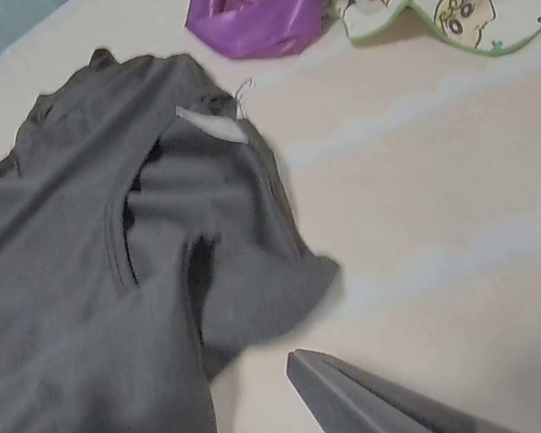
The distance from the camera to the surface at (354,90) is 7.8 in.
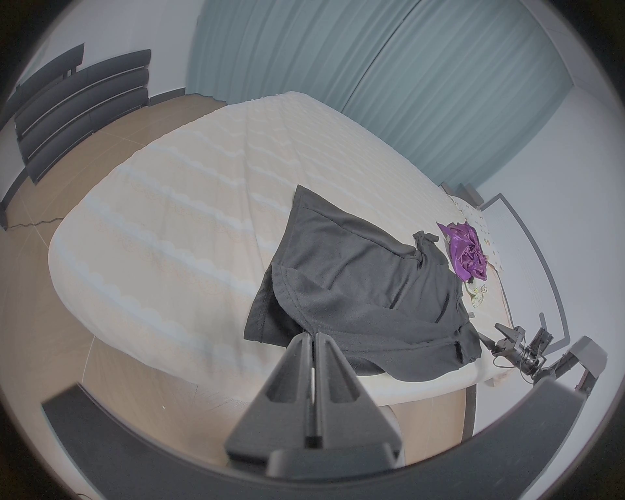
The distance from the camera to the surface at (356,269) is 10.6 in.
